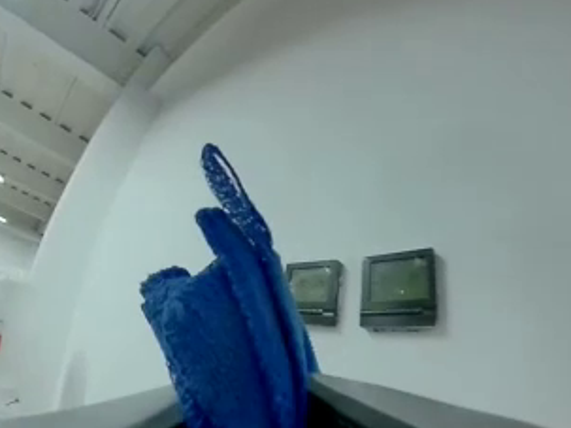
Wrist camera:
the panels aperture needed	9 centimeters.
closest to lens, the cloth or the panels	The cloth.
